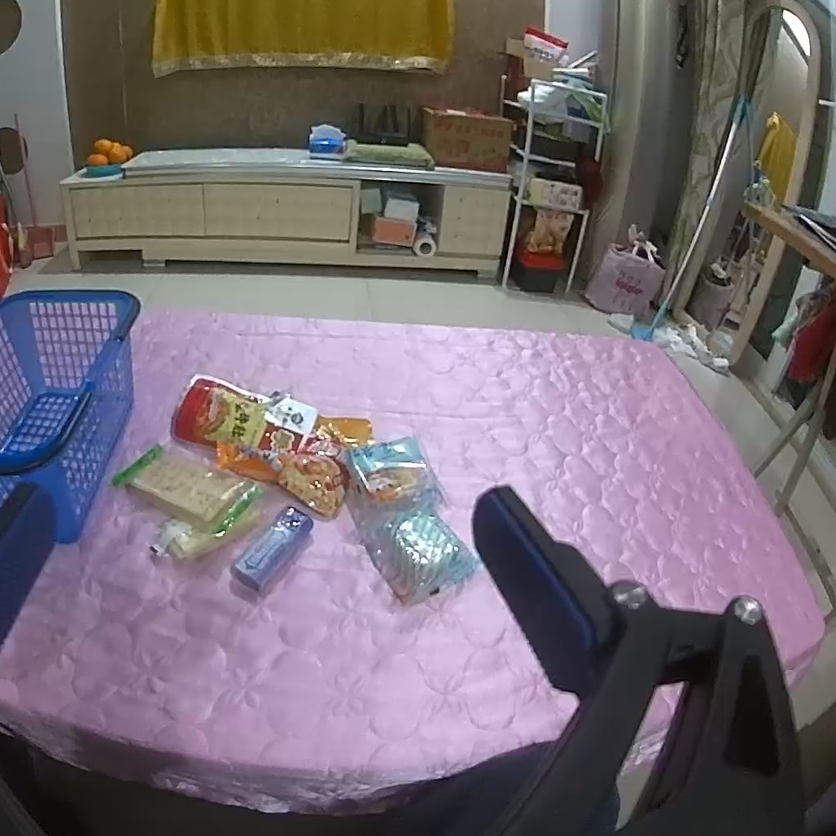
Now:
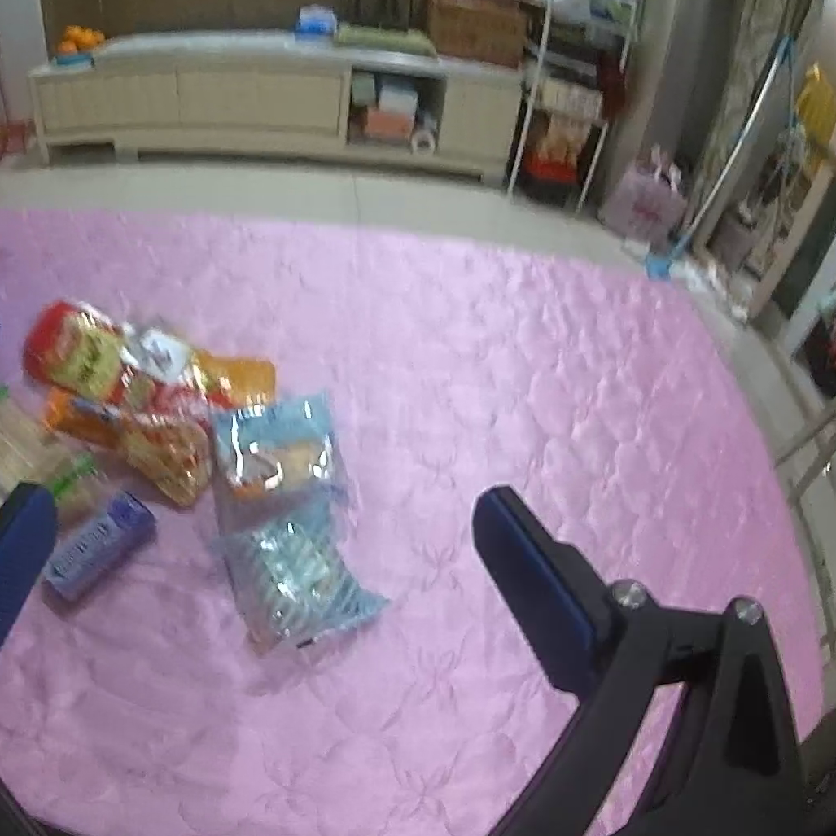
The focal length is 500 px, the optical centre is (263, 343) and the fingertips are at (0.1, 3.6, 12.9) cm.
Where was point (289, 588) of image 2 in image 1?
[424, 550]
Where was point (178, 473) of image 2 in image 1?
[324, 493]
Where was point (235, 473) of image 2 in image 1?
[370, 484]
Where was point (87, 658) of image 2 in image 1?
[278, 628]
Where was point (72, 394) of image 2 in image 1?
[224, 447]
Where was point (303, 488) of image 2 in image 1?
[416, 492]
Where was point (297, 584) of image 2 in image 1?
[428, 547]
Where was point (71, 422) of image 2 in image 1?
[236, 463]
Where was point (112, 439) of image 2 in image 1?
[271, 473]
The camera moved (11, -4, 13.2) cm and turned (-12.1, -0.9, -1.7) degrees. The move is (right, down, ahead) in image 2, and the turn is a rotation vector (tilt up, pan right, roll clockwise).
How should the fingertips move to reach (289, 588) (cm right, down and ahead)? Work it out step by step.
Match in image 1: (424, 550)
Lens distortion: large, but it has little effect on this depth
Without the rotation = (424, 550) rotated by (12.1, 0.9, 1.7) degrees = (418, 440)
Shift in y = 440 - 588 = -148 px
Pixels from centre = 440 - 343 = 97 px
Depth = (focal length * move down - pixels from centre * move ahead) / shift = (500 * (-4) - 97 * 13.2) / (-148) = (-2000 - 1280.4) / (-148) = -3280.4 / (-148) = 22.2 cm
Right of the camera ~ 1.3 cm
Down from the camera ~ 11.9 cm
Offset = (right, down, depth) - fingertips = (1.3, 11.9, 22.2) - (0.1, 3.6, 12.9) = (1.2, 8.3, 9.3) cm
Between the fingers? no
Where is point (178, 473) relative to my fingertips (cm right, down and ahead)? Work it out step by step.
Match in image 1: (324, 493)
Lens distortion: small
Without the rotation = (324, 493) rotated by (12.1, 0.9, 1.7) degrees = (327, 385)
Shift in x = 327 - 178 = 149 px
Pixels from centre = 327 - 263 = 64 px
Depth = (focal length * move right - pixels from centre * move ahead) / shift = (500 * 11 - 64 * 13.2) / 149 = (5500 - 844.8) / 149 = 4655.2 / 149 = 31.2 cm
Right of the camera ~ -5.5 cm
Down from the camera ~ 8.4 cm
Offset = (right, down, depth) - fingertips = (-5.5, 8.4, 31.2) - (0.1, 3.6, 12.9) = (-5.6, 4.8, 18.3) cm
Between the fingers? no
